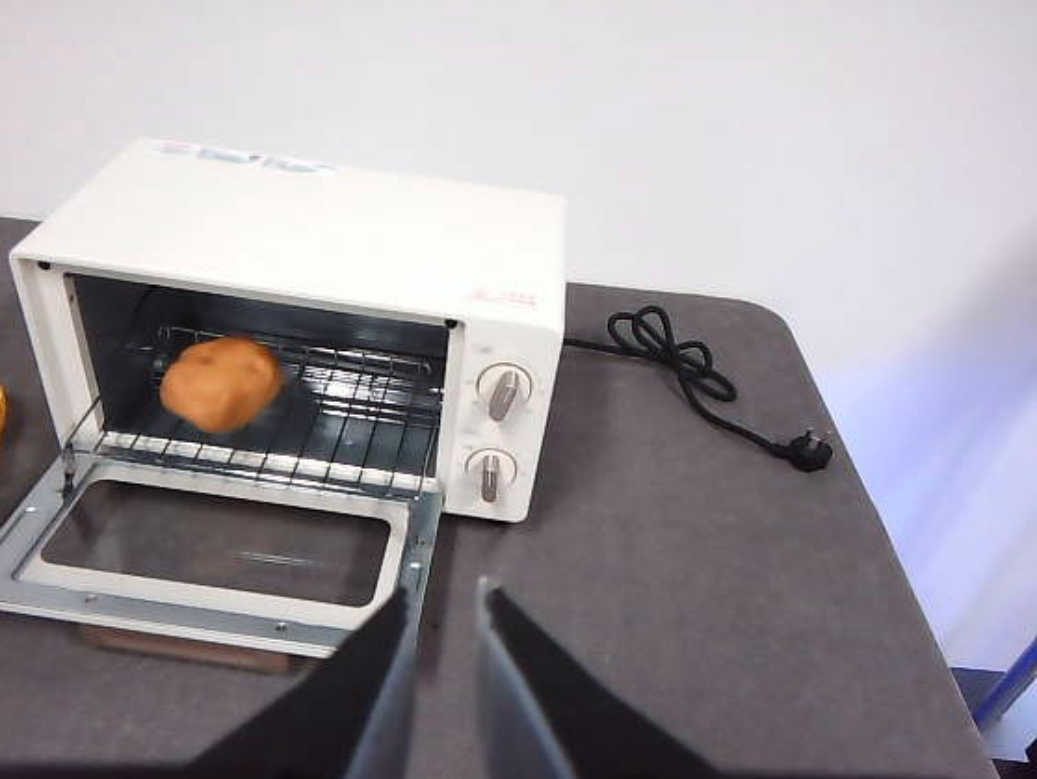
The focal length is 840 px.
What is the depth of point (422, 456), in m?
0.685
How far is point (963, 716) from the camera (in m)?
0.589
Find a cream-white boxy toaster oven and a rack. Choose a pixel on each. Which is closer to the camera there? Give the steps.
Cream-white boxy toaster oven: at (402, 296), depth ≈ 54.2 cm
Rack: at (354, 419), depth ≈ 71.7 cm
Depths: 54.2 < 71.7
Closer: cream-white boxy toaster oven
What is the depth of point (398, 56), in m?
0.859
